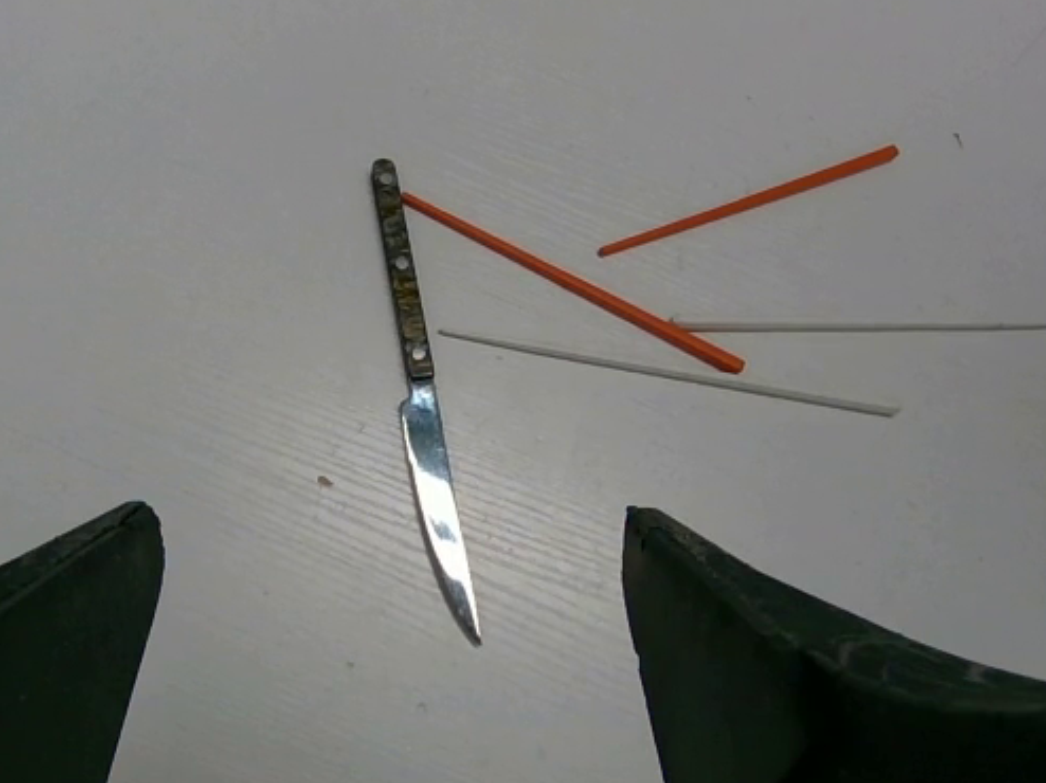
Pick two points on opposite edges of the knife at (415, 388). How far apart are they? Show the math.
Physical size ≈ 22.6 cm
Edges: (375, 162), (458, 623)
Apparent size = √((458 − 375)² + (623 − 162)²) = 468 px
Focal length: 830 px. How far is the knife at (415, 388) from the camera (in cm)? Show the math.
Distance from the camera = focal length × physical size / apparent size = 830 × 22.6 / 468 = 40.1 cm
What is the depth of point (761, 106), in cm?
45.7
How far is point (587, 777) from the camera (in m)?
0.35
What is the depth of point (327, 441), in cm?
37.5
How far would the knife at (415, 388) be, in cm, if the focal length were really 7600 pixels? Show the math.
Distance from the camera = focal length × physical size / apparent size = 7600 × 22.6 / 468 = 367.0 cm
